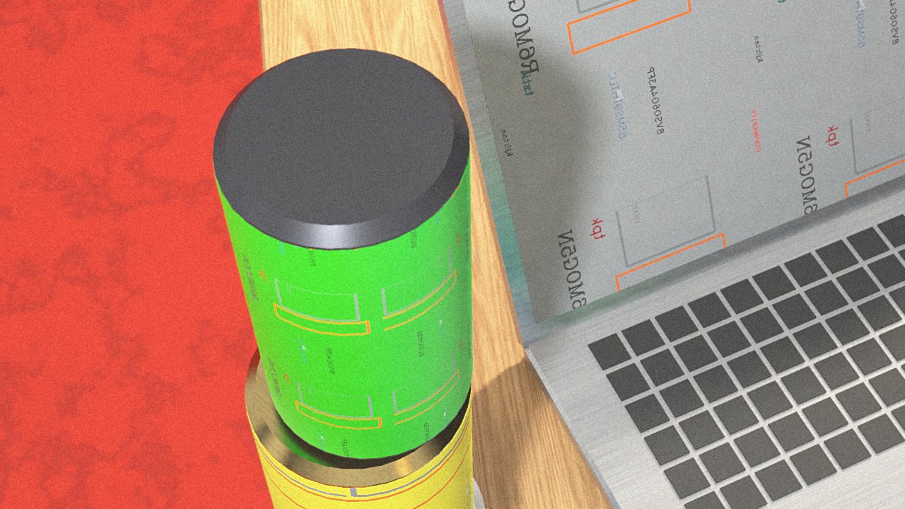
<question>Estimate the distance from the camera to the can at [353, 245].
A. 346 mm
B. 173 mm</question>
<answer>A. 346 mm</answer>
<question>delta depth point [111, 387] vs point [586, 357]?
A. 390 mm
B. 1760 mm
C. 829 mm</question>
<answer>C. 829 mm</answer>
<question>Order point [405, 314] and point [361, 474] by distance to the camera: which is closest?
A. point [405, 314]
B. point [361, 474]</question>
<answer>A. point [405, 314]</answer>
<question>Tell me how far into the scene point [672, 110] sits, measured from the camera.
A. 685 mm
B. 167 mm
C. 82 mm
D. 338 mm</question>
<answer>A. 685 mm</answer>
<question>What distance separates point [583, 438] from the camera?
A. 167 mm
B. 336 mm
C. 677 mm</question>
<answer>C. 677 mm</answer>
